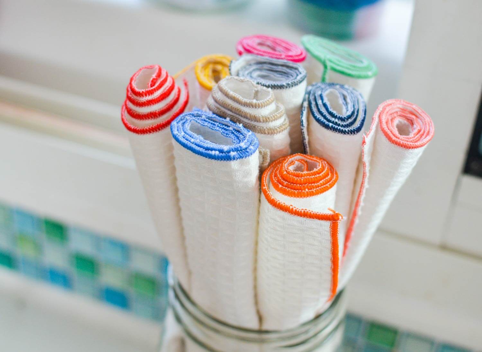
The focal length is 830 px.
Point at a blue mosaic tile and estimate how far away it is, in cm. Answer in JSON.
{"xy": [145, 262], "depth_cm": 63.0}
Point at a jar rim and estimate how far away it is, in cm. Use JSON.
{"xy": [246, 331], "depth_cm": 45.1}
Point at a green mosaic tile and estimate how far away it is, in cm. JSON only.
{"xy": [381, 335], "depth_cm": 58.6}
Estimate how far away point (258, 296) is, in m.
0.44
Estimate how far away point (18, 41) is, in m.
0.60
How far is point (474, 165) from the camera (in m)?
0.49
